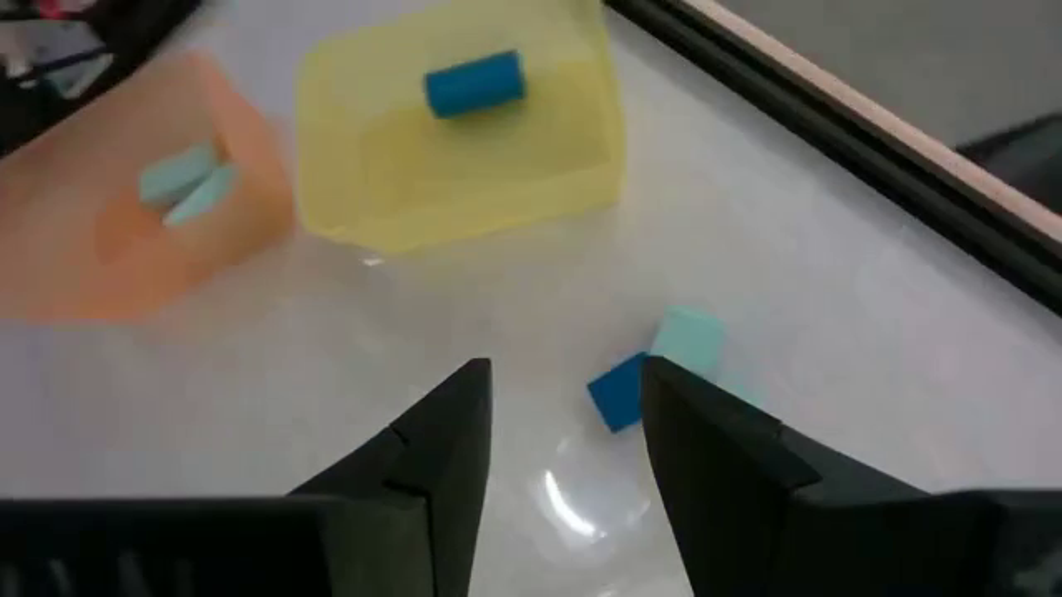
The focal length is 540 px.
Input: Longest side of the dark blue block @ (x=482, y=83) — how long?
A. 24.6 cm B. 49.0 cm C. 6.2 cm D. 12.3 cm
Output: C
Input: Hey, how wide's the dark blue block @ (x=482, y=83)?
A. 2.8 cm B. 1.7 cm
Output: A
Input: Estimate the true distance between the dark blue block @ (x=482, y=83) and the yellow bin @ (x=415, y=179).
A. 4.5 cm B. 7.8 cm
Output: B
